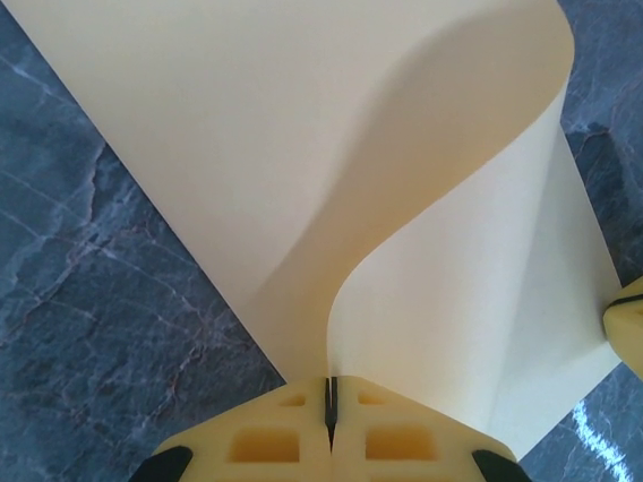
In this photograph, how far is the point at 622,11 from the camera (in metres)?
0.12

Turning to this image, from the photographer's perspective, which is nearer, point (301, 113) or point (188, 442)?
point (188, 442)

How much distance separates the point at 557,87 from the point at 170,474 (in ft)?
0.39

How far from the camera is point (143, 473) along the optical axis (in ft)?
0.19

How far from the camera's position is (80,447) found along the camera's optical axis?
88 mm

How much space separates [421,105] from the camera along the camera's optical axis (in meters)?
0.10

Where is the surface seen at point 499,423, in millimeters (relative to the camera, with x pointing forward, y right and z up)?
(125, 50, -51)

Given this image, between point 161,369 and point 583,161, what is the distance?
4.65 inches

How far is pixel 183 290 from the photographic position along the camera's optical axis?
8.9 cm

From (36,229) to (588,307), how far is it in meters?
0.14

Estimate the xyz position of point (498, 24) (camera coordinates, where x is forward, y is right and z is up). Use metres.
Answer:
(0.104, 0.042, 0.051)

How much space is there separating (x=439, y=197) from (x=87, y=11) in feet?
0.26

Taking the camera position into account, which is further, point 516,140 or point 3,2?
point 516,140

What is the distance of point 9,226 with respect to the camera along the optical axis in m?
0.08

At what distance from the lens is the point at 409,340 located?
10.7 cm

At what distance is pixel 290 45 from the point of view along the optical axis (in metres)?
0.09

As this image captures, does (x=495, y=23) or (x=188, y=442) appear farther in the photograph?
(x=495, y=23)

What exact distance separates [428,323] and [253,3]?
0.08 metres

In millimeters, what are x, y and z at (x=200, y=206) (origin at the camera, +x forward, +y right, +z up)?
(87, -24, 7)

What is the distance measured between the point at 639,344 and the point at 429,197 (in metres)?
0.07

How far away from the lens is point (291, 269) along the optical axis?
96 millimetres
